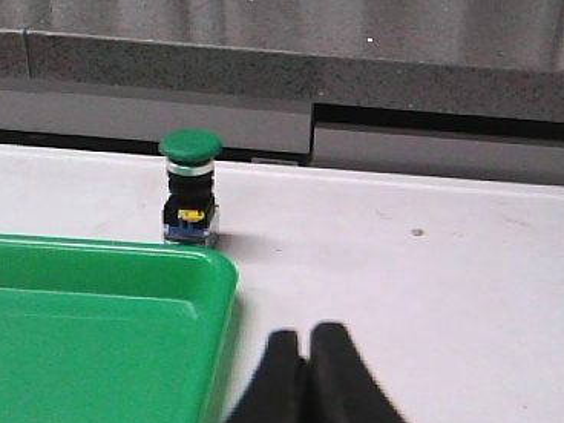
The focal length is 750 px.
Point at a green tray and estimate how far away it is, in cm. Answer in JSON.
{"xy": [16, 386], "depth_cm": 37.4}
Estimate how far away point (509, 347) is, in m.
0.418
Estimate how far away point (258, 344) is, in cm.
40.9
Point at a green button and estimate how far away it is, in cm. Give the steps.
Location: (186, 146)
Edge pixels: (160, 146), (221, 146)
Size in pixels = 221 - 160 = 61 px
Actual size ≈ 3.7 cm
Distance from the camera = focal length * actual size / size in pixels = 750 * 3.7 / 61 = 45.5 cm
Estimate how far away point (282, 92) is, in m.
0.581
